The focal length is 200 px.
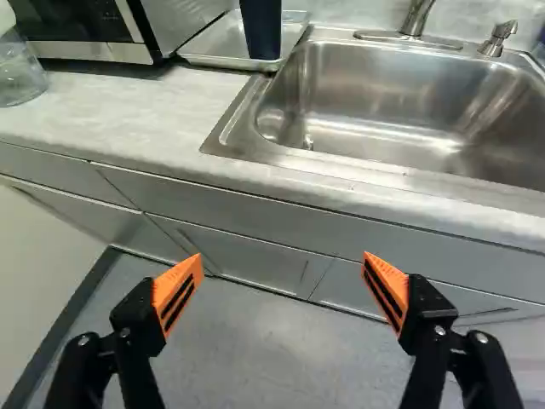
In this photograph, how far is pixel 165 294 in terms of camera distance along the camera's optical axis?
0.127m

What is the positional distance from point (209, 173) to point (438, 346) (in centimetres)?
28.0

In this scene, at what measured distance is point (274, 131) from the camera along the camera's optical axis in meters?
0.443

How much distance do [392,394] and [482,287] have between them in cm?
77.7

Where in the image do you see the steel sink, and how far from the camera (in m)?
(375, 112), 0.596 m

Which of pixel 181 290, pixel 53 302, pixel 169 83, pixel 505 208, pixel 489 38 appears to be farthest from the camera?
pixel 53 302

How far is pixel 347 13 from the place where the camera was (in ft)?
1.759

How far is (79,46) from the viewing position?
14.82 inches

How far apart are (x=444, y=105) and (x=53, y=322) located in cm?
174.9

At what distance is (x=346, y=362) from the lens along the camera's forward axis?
0.879m

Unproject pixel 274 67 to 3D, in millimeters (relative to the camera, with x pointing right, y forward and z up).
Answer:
(-10, 392, 281)

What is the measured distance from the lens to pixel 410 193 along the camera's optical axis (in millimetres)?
245

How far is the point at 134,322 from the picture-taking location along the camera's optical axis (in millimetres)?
104

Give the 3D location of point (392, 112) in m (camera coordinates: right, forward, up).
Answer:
(0.327, 0.585, 0.291)

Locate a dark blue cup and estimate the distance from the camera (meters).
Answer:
[261,28], 0.388 meters

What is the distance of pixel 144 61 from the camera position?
374mm

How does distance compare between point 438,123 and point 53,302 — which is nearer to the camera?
point 438,123

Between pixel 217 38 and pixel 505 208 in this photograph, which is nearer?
pixel 505 208

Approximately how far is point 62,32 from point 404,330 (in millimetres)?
686
